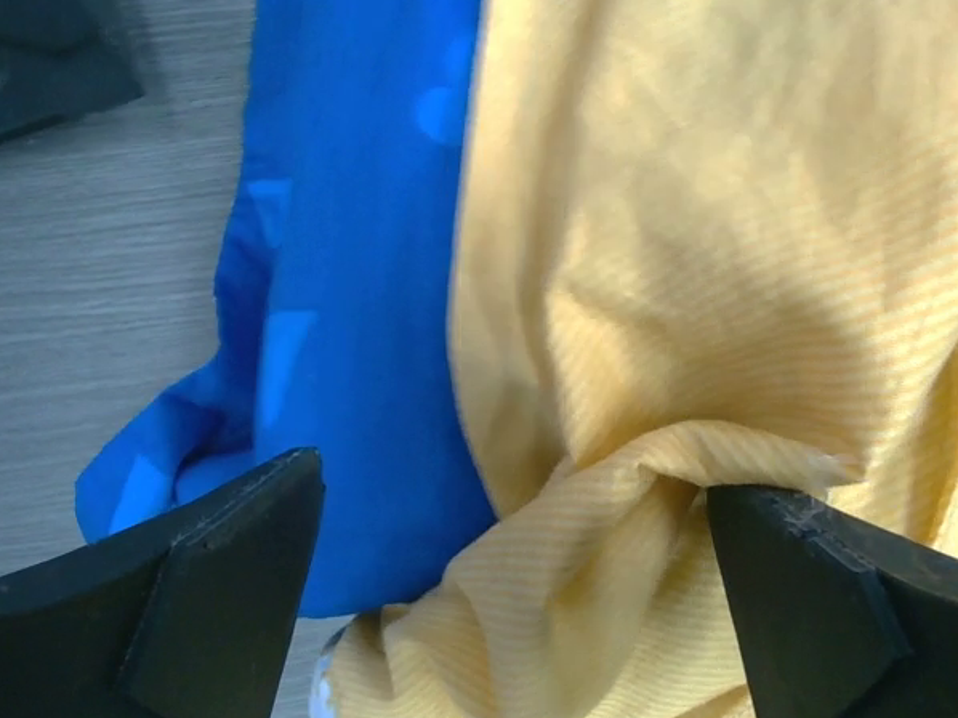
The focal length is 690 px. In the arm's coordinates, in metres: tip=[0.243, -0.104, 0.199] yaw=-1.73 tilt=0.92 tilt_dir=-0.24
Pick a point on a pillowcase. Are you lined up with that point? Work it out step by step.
Pillowcase: at (681, 314)
Spot straight below the gripper: (511, 462)
Offset right in the picture ≈ 0.029 m
Offset up in the picture ≈ 0.029 m
Picture right, in the arm's axes = (cos(yaw), sin(yaw)) = (cos(-1.73), sin(-1.73)) = (-0.159, -0.987)
Picture up, in the arm's axes = (-sin(yaw), cos(yaw)) = (0.987, -0.159)
Move = offset right × picture right + offset up × picture up = 0.029 × (-0.159, -0.987) + 0.029 × (0.987, -0.159) = (0.024, -0.033) m
Goal = tip + move = (0.243, -0.104) + (0.024, -0.033) = (0.267, -0.137) m
Length of the move = √(0.024² + (-0.033)²) = 0.041 m
Lined up (within 0.02 m)? 0.041 ≥ 0.02, so no
